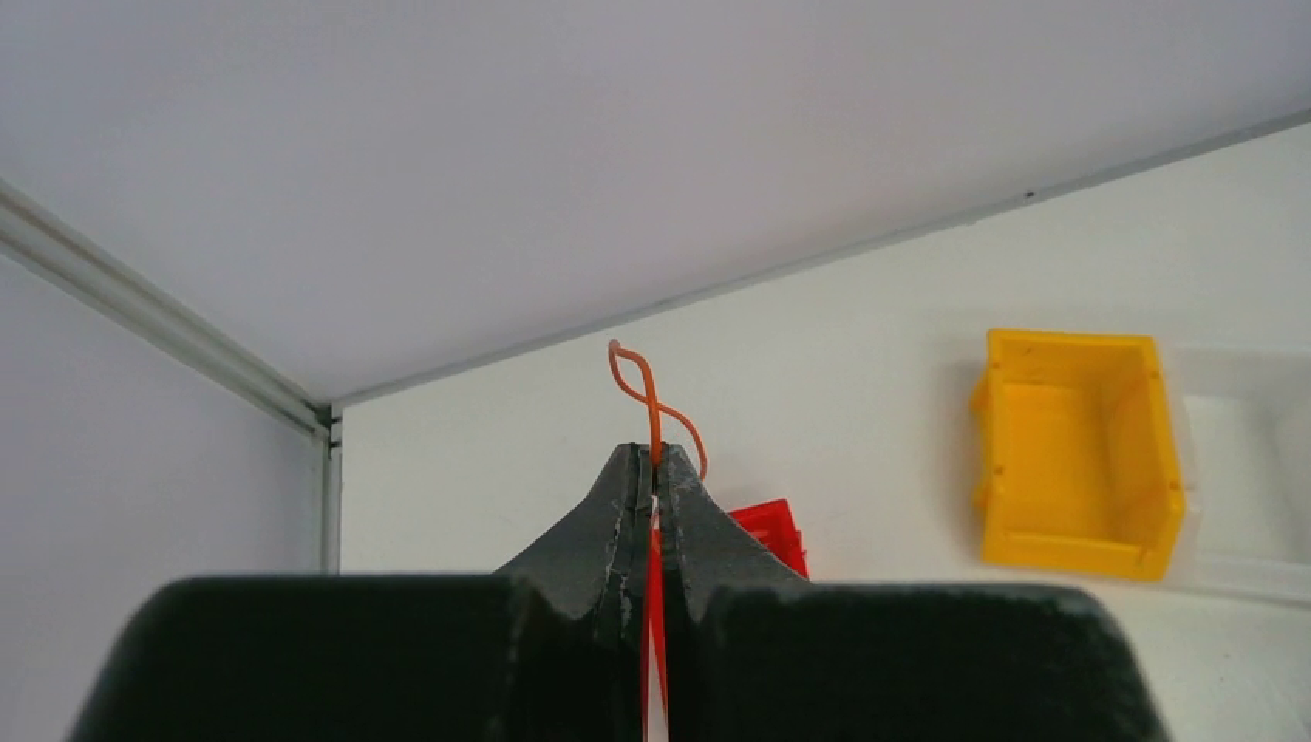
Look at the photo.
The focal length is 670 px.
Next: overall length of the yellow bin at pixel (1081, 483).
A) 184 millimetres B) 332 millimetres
A
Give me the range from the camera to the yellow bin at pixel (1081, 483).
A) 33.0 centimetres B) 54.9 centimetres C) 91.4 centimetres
B
